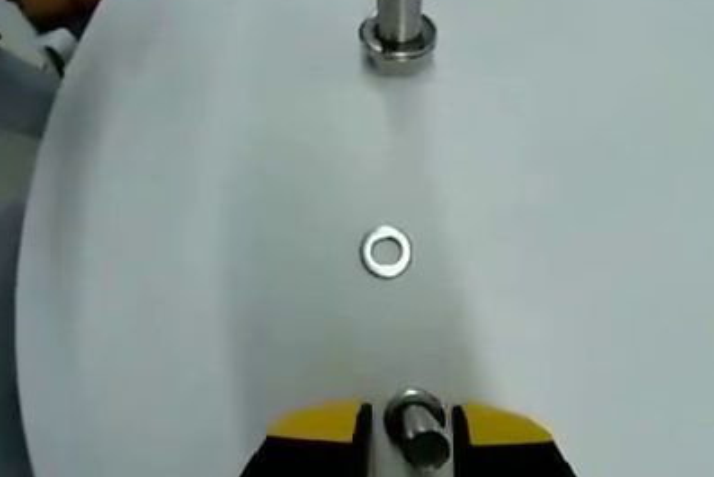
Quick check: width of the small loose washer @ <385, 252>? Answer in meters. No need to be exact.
0.02m
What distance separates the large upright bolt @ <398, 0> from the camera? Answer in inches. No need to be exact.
5in
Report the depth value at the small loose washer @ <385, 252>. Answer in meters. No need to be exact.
0.14m
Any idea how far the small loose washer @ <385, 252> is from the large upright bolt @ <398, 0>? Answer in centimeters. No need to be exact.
10cm
